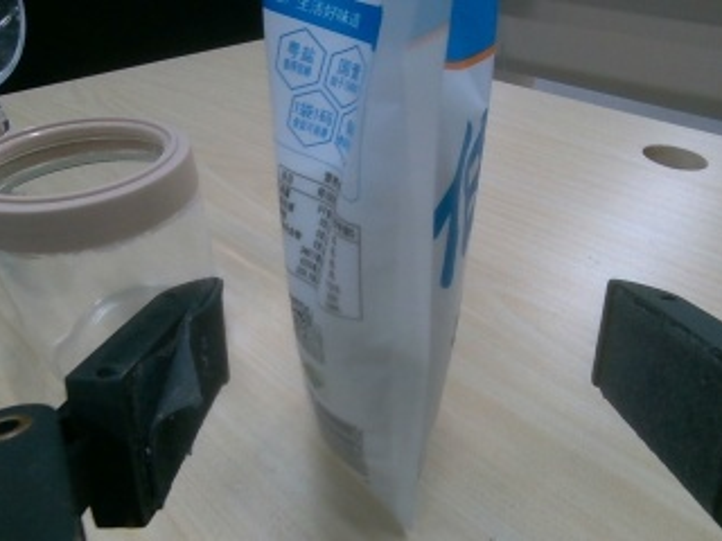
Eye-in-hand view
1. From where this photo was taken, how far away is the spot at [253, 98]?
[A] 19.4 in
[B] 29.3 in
A
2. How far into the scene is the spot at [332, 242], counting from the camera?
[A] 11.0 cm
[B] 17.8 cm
A
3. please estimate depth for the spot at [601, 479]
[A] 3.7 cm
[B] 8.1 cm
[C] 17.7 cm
C
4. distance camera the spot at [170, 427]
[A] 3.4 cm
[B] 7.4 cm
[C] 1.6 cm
B
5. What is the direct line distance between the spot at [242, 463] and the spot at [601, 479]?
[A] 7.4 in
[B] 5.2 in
B
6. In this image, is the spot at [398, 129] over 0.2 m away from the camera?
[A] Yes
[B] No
B
